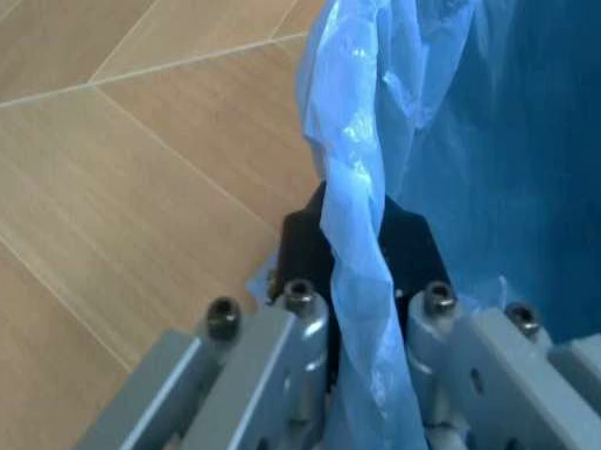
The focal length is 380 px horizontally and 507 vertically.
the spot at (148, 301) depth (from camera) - 33.1 centimeters
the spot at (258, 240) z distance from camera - 34.3 centimeters
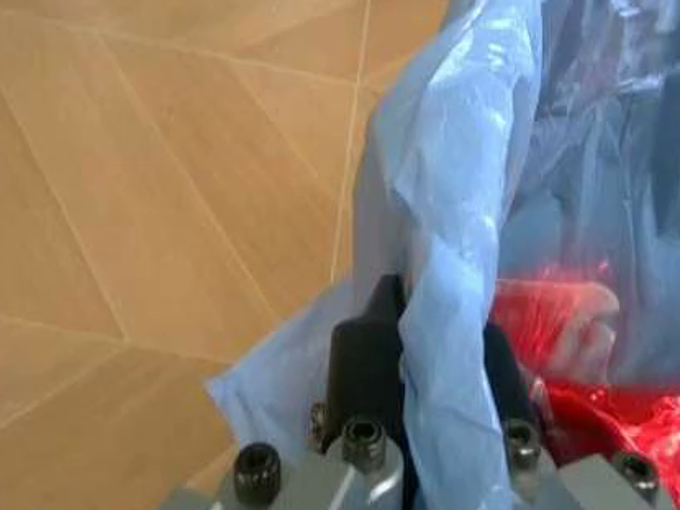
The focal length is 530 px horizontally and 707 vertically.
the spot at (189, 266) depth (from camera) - 62.0 centimeters
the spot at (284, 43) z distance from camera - 85.0 centimeters
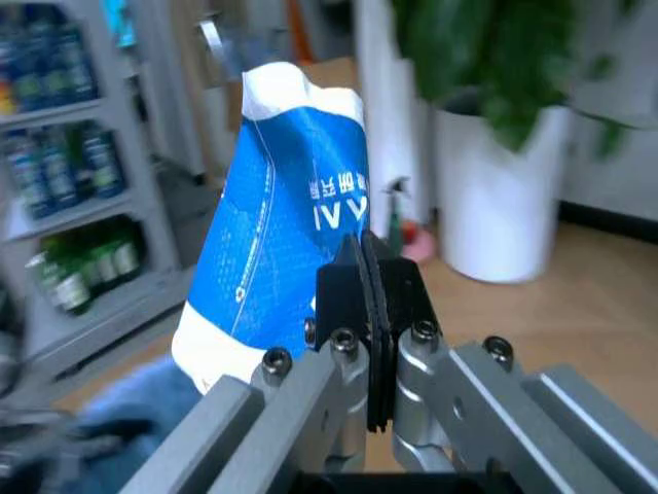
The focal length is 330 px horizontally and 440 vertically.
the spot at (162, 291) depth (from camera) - 114.8 centimeters
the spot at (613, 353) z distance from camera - 82.1 centimeters
